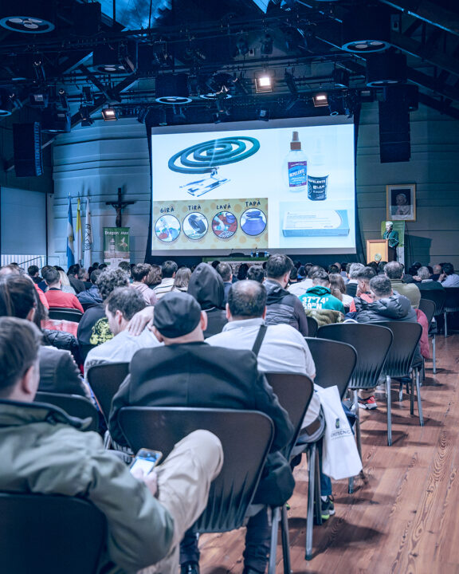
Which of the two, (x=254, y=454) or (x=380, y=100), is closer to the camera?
(x=254, y=454)

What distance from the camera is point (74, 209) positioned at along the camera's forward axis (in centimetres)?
1673

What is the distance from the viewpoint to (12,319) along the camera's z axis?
4.59 ft

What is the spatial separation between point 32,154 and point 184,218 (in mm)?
3778

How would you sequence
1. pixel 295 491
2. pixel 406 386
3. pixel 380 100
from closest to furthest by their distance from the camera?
1. pixel 295 491
2. pixel 406 386
3. pixel 380 100

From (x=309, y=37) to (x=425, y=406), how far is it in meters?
7.64

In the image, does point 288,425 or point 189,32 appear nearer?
point 288,425

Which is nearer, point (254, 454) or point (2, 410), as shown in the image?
point (2, 410)

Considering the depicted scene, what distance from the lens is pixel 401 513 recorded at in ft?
10.6

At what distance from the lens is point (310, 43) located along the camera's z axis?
37.8 ft

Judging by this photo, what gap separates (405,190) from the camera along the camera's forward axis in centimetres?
1440

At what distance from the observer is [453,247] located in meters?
14.3

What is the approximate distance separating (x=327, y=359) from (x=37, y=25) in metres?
7.63

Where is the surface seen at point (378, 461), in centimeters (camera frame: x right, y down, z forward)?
(103, 120, 414)

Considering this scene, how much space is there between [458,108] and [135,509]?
578 inches

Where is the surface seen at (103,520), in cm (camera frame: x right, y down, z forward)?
(-26, 49, 126)

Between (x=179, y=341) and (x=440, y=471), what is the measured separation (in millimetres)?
2544

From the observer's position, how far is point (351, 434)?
297 cm

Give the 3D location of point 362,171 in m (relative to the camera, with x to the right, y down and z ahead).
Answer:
(3.27, -2.82, 14.76)

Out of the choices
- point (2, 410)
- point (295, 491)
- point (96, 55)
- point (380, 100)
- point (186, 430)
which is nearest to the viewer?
point (2, 410)

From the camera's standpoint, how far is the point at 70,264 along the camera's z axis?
16.0 meters

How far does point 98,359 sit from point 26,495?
175cm

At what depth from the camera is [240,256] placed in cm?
1314
